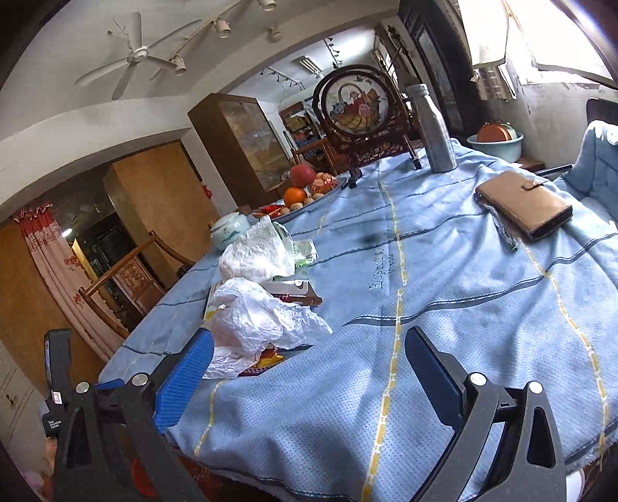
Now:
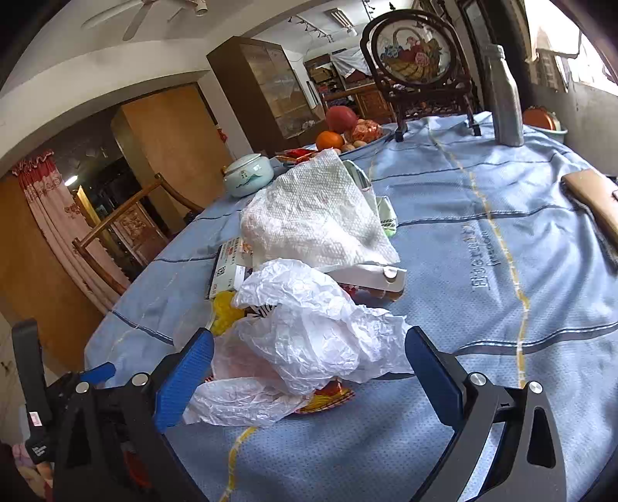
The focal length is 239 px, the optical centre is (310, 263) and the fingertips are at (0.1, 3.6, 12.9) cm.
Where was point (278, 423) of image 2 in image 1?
[240, 376]
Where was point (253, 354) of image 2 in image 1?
[224, 332]
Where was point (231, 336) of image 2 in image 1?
[212, 323]
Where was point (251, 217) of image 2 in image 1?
[224, 261]
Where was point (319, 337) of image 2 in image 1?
[255, 314]
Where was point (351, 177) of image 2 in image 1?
[277, 232]
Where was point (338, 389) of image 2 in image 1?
[274, 353]
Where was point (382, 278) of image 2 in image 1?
[295, 287]
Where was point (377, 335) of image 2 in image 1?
[292, 317]
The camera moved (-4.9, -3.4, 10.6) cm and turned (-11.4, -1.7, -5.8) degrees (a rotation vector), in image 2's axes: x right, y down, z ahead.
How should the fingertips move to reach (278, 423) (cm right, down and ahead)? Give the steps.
In image 1: (240, 376)
Lens distortion: too large to triangulate
Depth by eye ~ 11.4 cm
Right of the camera ~ -1.8 cm
Down from the camera ~ 9.2 cm
Offset = (right, down, depth) - fingertips = (-1.8, 9.2, 11.4) - (0.1, 3.6, 12.9) = (-1.9, 5.6, -1.5) cm
Is that point where the fingertips would close? no
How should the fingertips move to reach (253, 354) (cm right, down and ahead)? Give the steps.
In image 1: (224, 332)
Lens distortion: small
Corrected for the turn = (224, 332) rotated by (11.4, 1.7, 5.8) degrees = (231, 274)
Disparity in y = 274 - 354 = -80 px
Pixels from centre = 274 - 263 = 11 px
Depth = (focal length * move down - pixels from centre * move ahead) / disparity = (239 * (-3.4) - 11 * 10.6) / (-80) = (-812.6 - 116.6) / (-80) = -929.2 / (-80) = 11.6 cm
Right of the camera ~ -3.0 cm
Down from the camera ~ 4.8 cm
Offset = (right, down, depth) - fingertips = (-3.0, 4.8, 11.6) - (0.1, 3.6, 12.9) = (-3.1, 1.2, -1.3) cm
Is that point where the fingertips would close? maybe
